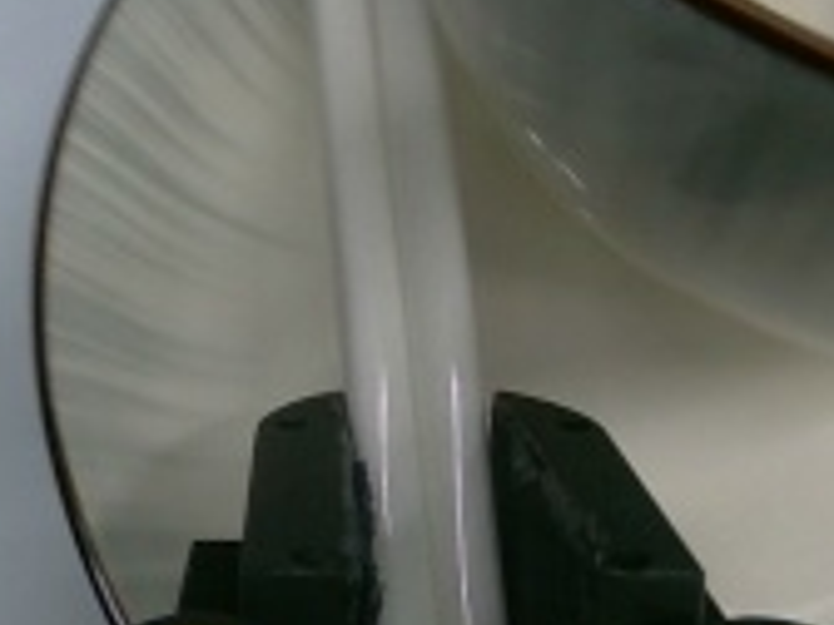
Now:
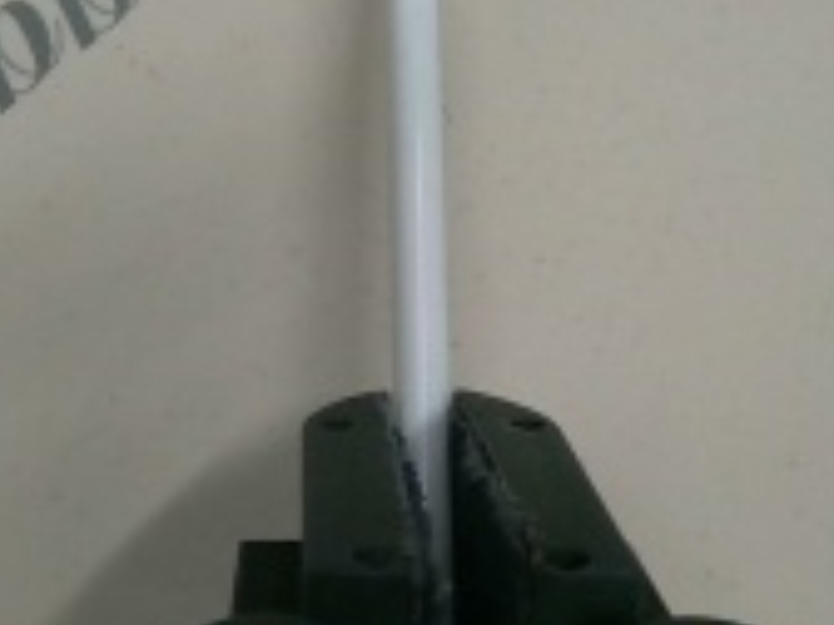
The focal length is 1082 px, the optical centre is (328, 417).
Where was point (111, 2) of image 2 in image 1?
out of view
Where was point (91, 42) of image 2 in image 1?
out of view
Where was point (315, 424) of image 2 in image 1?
on the gripper
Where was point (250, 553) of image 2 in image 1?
on the gripper
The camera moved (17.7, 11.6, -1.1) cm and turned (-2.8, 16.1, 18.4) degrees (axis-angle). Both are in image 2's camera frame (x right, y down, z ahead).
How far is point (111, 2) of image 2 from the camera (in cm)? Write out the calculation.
Match in image 1: out of view, so can't triangulate
Depth by eye ≈ 14.1 cm
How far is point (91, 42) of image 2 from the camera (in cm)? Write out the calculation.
Match in image 1: out of view, so can't triangulate
Depth by eye ≈ 13.8 cm
